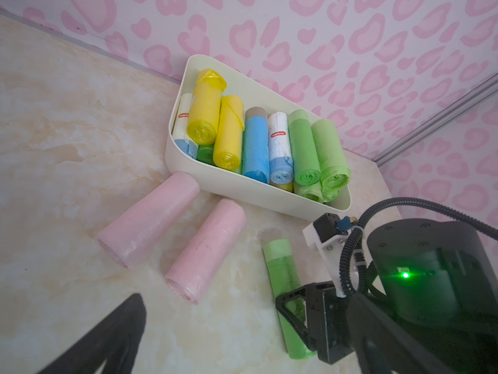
1. Is the gripper going to be short of the storage box near 245,191 even after moving 10 cm in the direction it points? Write 1 for yes and 0 for no.
1
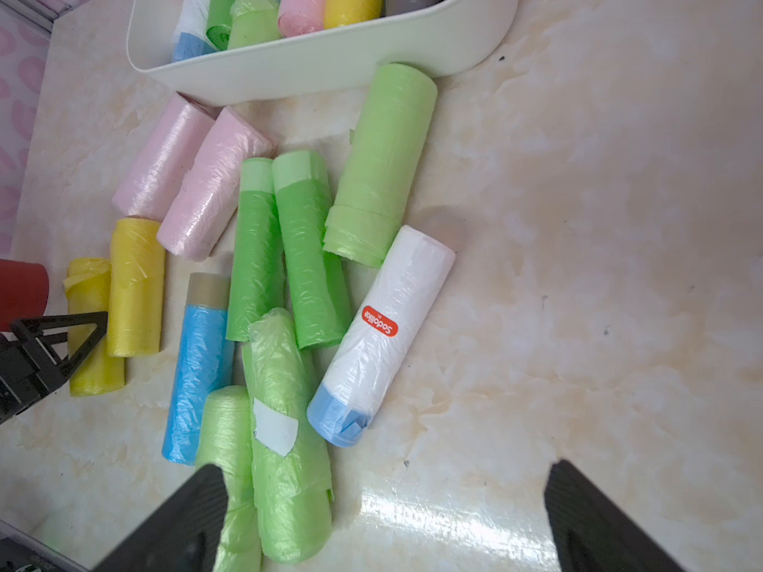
2. Is the gripper going to be short of the red label near 386,316 even after moving 28 cm in the direction it points? Write 1 for yes and 0 for no.
0
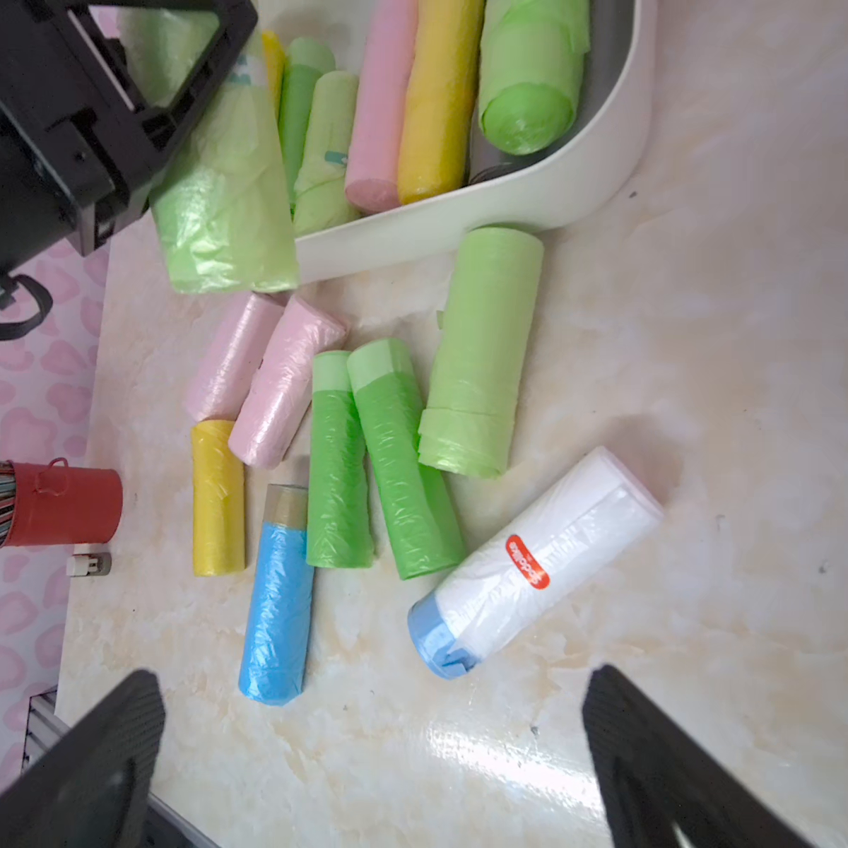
3. Is the gripper going to be short of the cream-white storage box near 609,167 even after moving 8.8 cm in the direction it points? Write 1 for yes and 0 for no.
1
